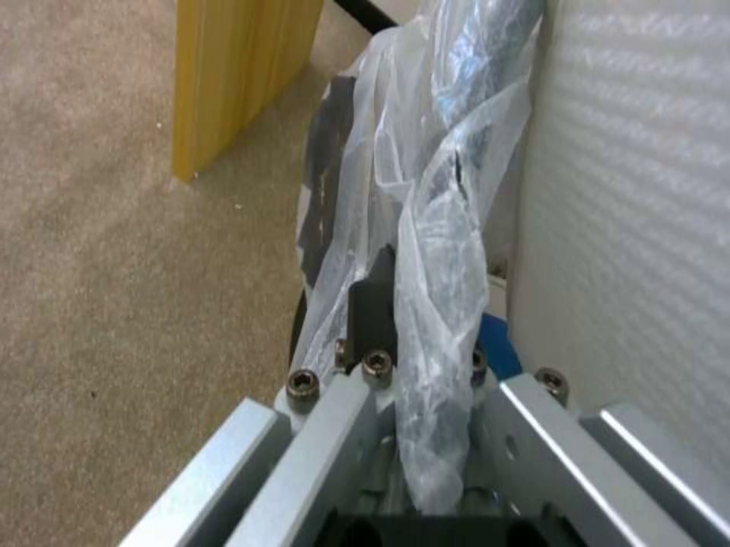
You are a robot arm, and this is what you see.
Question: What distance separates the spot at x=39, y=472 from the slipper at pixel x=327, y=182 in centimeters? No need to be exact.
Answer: 33 centimetres.

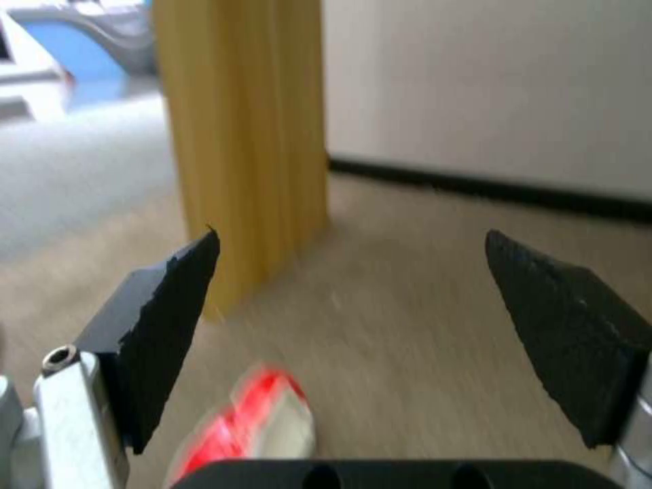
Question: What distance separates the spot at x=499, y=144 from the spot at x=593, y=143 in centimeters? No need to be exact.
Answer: 18 centimetres.

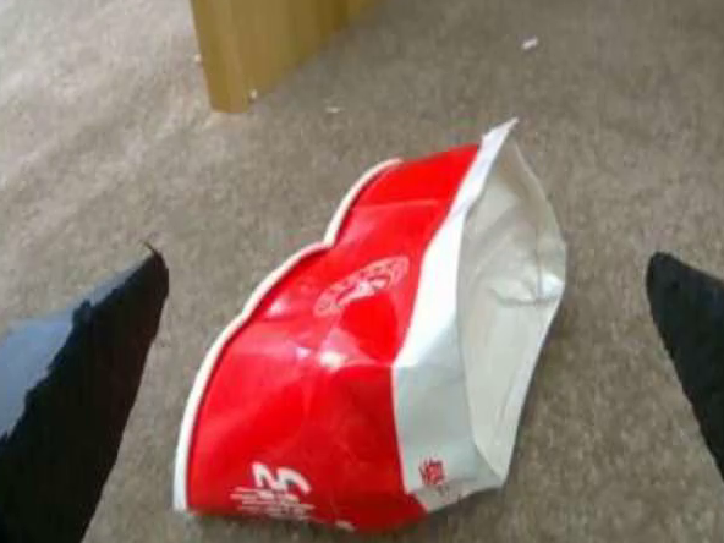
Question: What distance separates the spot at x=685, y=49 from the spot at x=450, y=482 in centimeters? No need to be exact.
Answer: 31 centimetres.

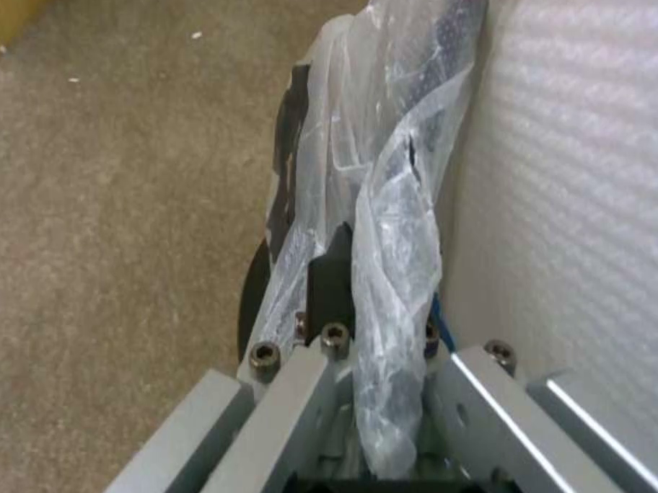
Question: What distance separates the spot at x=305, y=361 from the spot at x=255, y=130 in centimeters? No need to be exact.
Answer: 34 centimetres.

